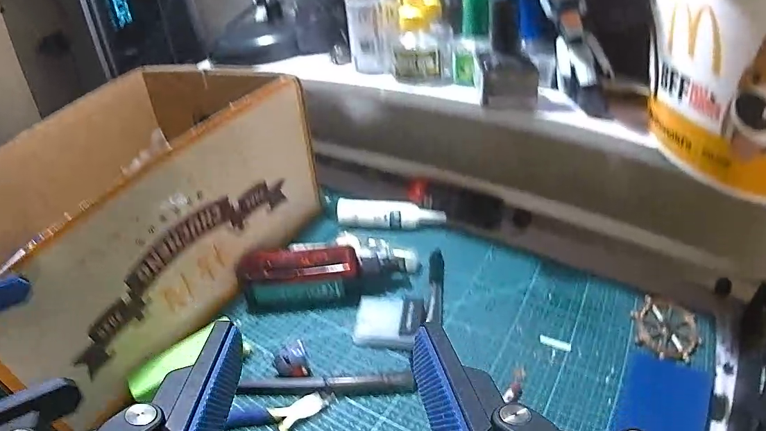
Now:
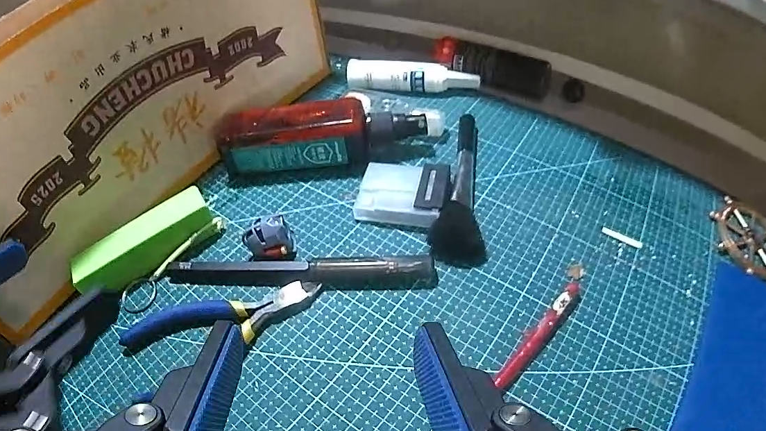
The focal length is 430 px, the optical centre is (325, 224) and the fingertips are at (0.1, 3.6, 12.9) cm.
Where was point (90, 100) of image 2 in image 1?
[144, 253]
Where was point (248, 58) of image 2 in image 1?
[260, 207]
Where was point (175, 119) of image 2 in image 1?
[206, 263]
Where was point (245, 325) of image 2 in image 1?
[281, 427]
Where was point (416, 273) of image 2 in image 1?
[402, 383]
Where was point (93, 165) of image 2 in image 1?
[145, 304]
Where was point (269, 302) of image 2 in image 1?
[296, 407]
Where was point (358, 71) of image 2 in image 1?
[346, 212]
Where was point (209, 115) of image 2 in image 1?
[231, 257]
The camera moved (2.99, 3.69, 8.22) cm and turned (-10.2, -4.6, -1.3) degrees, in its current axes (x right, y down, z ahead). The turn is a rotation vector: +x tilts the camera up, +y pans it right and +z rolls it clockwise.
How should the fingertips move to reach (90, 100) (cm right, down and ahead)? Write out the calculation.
Match in image 1: (144, 253)
Lens distortion: too large to triangulate
Depth ≈ 21.2 cm
Right of the camera ≈ -13.4 cm
Down from the camera ≈ -7.1 cm
From the fingertips = (right, down, depth) - fingertips = (-13.4, -7.1, 21.2) - (0.1, 3.6, 12.9) = (-13.5, -10.7, 8.3) cm
Between the fingers? no
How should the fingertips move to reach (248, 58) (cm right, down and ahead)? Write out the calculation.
Match in image 1: (260, 207)
Lens distortion: too large to triangulate
Depth ≈ 29.3 cm
Right of the camera ≈ -5.6 cm
Down from the camera ≈ -12.1 cm
From the fingertips = (right, down, depth) - fingertips = (-5.6, -12.1, 29.3) - (0.1, 3.6, 12.9) = (-5.7, -15.7, 16.4) cm
Between the fingers? no
